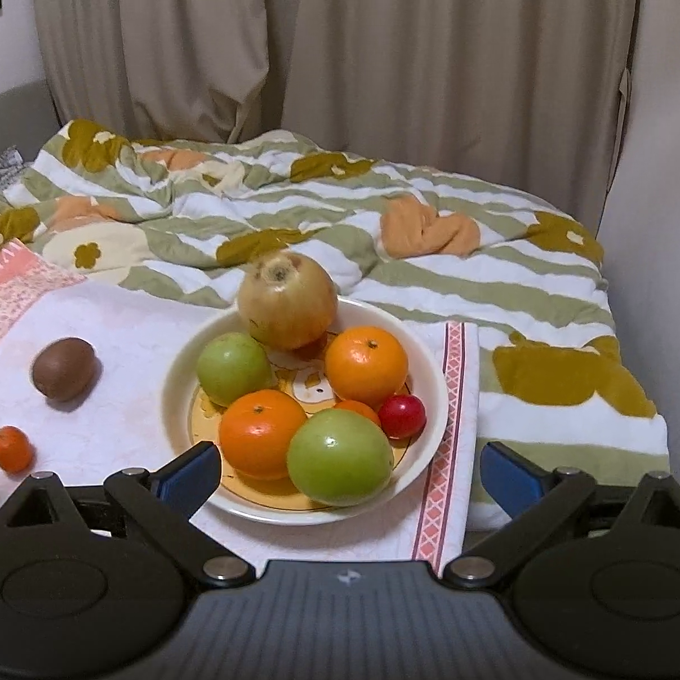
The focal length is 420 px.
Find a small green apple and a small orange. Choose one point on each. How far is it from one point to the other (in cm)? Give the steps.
Small green apple: pixel (340, 456), depth ≈ 20.4 cm
Small orange: pixel (258, 428), depth ≈ 23.6 cm
Offset in the image plane ≈ 4.8 cm
Depth offset = 23.6 − 20.4 = 3.2 cm
Total distance = √(offset in the image plane² + depth offset²) = √(4.8² + 3.2²) = 5.8 cm
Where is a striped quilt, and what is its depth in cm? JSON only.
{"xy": [537, 290], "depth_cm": 71.7}
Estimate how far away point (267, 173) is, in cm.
105.0
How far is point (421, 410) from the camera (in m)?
0.267
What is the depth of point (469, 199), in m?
1.020
